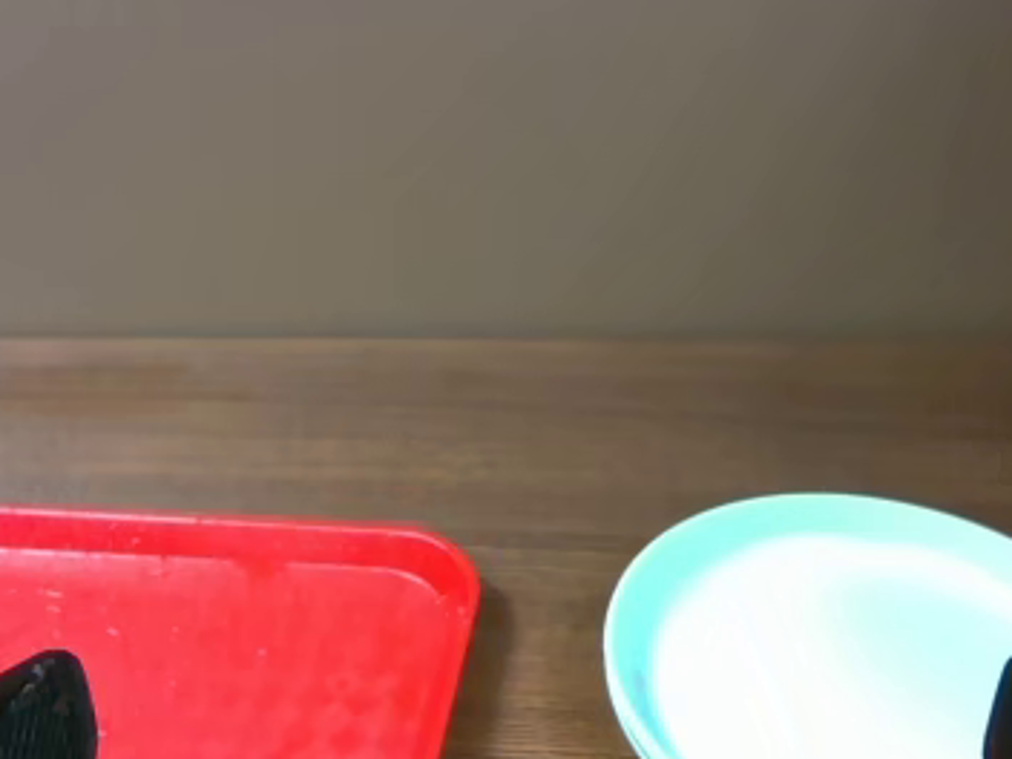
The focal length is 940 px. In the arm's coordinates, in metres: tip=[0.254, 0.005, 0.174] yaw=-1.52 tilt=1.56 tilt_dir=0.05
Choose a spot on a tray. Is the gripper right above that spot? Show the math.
Tray: at (265, 633)
Spot straight below the gripper: below the picture
Error right in the picture: about -0.115 m
Error up in the picture: about 0.218 m
Picture right, in the arm's axes = (cos(yaw), sin(yaw)) = (cos(-1.52), sin(-1.52)) = (0.051, -0.999)
Picture up, in the arm's axes = (-sin(yaw), cos(yaw)) = (0.999, 0.051)
Move = error right * picture right + error up * picture up = -0.115 * (0.051, -0.999) + 0.218 * (0.999, 0.051) = (0.212, 0.126) m
New position = tip + move = (0.254, 0.005) + (0.212, 0.126) = (0.466, 0.131) m
Distance to move = sqrt(0.212^2 + 0.126^2) = 0.247 m
Lined up (within 0.02 m)? 0.247 >= 0.02, so no
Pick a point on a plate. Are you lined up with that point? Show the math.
Plate: at (820, 616)
Spot straight below the gripper: below the picture
Error right in the picture: about 0.105 m
Error up in the picture: about 0.216 m
Picture right, in the arm's axes = (cos(yaw), sin(yaw)) = (cos(-1.52), sin(-1.52)) = (0.051, -0.999)
Picture up, in the arm's axes = (-sin(yaw), cos(yaw)) = (0.999, 0.051)
Move = error right * picture right + error up * picture up = 0.105 * (0.051, -0.999) + 0.216 * (0.999, 0.051) = (0.221, -0.094) m
New position = tip + move = (0.254, 0.005) + (0.221, -0.094) = (0.475, -0.089) m
Distance to move = sqrt(0.221^2 + (-0.094)^2) = 0.240 m
Lined up (within 0.02 m)? 0.240 >= 0.02, so no
